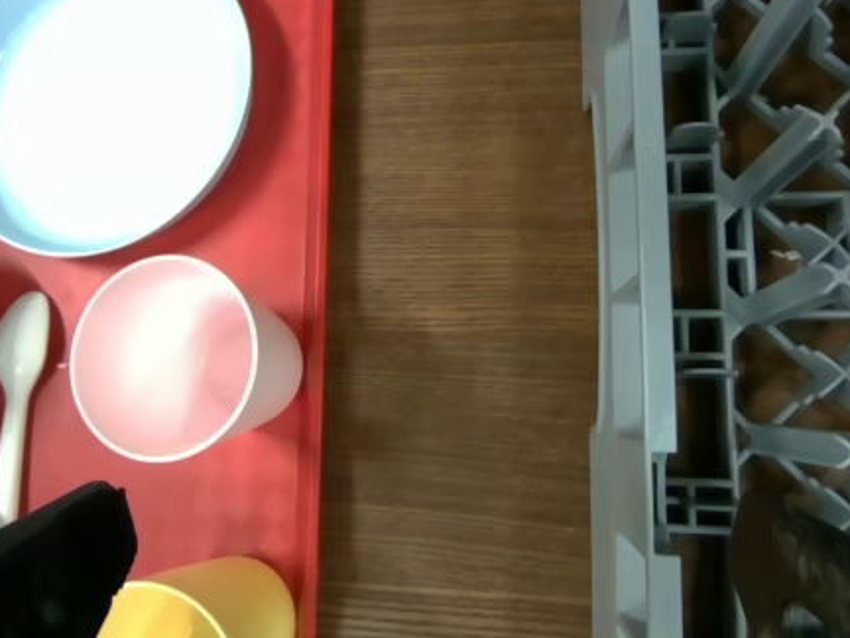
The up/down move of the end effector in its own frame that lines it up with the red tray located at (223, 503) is 15 cm down.
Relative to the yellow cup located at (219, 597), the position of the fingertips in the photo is higher.
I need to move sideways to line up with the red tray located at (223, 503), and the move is 10 cm to the left.
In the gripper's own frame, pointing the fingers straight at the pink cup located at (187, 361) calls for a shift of 11 cm to the left and 9 cm down.
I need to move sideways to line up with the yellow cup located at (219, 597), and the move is 8 cm to the left.
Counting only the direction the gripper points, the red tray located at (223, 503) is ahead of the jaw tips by 16 cm.
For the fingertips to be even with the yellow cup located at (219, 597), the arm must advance 9 cm.
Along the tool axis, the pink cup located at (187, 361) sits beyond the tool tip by 19 cm.
